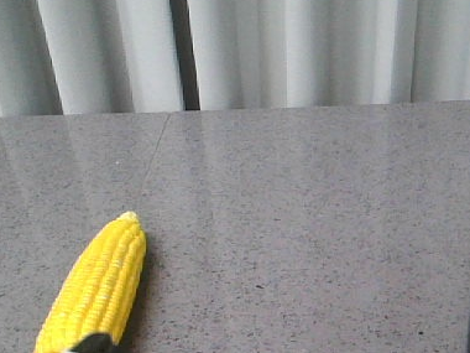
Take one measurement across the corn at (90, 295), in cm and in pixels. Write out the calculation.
Physical size ≈ 4.7 cm
Edge pixels: (64, 282), (129, 314)
Apparent size = √((129 - 64)² + (314 - 282)²) = 72 px
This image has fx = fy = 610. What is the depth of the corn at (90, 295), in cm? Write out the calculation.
Distance from the camera = focal length × physical size / apparent size = 610 × 4.7 / 72 = 39.8 cm
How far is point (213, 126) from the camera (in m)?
0.731
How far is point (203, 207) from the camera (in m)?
0.574
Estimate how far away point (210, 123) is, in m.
0.738
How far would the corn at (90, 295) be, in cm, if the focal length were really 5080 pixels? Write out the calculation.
Distance from the camera = focal length × physical size / apparent size = 5080 × 4.7 / 72 = 331.6 cm
